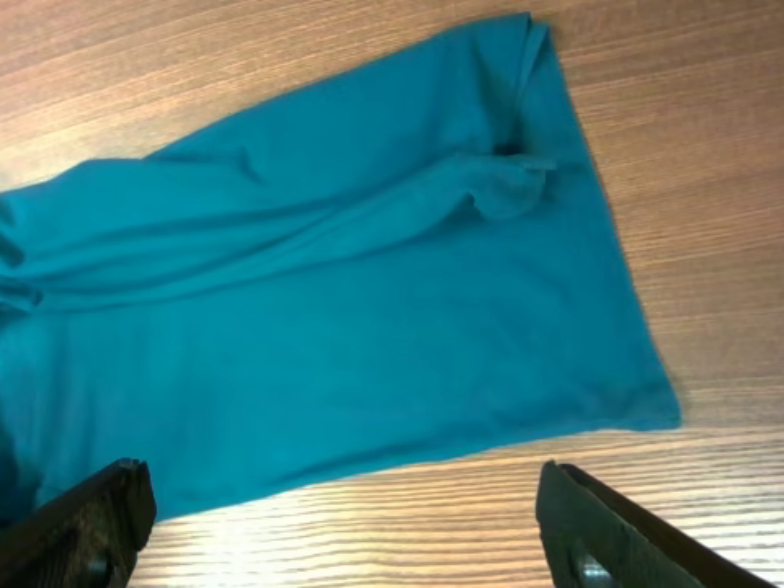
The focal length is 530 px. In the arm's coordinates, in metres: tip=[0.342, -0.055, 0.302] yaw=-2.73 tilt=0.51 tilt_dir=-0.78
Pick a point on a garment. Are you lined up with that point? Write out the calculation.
Garment: pixel (307, 301)
Where the gripper would land: (430, 357)
Offset right in the picture ≈ -0.097 m
Offset up in the picture ≈ 0.042 m
Picture right, in the arm's axes = (cos(yaw), sin(yaw)) = (cos(-2.73), sin(-2.73)) = (-0.916, -0.400)
Picture up, in the arm's axes = (-sin(yaw), cos(yaw)) = (0.400, -0.916)
Move = offset right × picture right + offset up × picture up = -0.097 × (-0.916, -0.400) + 0.042 × (0.400, -0.916) = (0.106, 0.000) m
New position = tip + move = (0.342, -0.055) + (0.106, 0.000) = (0.448, -0.055) m
Length of the move = √(0.106² + 0.000²) = 0.106 m
Lined up (within 0.02 m)? 0.106 ≥ 0.02, so no
